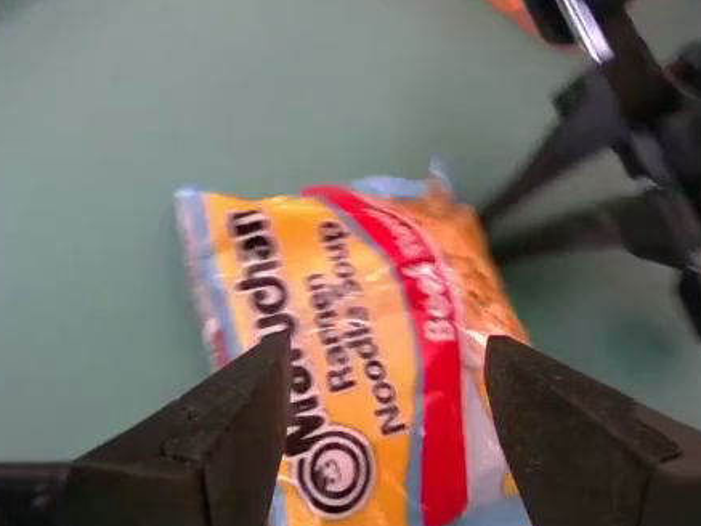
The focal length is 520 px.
[request] Work out how far pixel (305, 69) is from the camera's viewpoint. No need to be exact.
[reply] 10 inches.
[request] Looking at this photo, what's the depth of pixel (161, 252)? No need to be exact.
[reply] 7 inches.
[request] depth from camera for pixel (369, 481)
No need to be exact.
[reply] 6 inches.
[request] Could you work out the distance between pixel (161, 252) and pixel (541, 343)? No need to be exact.
[reply] 6 inches.
[request] Please tell me the depth of pixel (515, 324) as seen from the camera. No need to be exact.
[reply] 7 inches.
[request] please estimate depth for pixel (541, 343)
No need to be exact.
[reply] 8 inches.
[request] How far apart, point to point, are pixel (546, 177) and pixel (305, 69)? No need to be exact.
[reply] 5 inches.
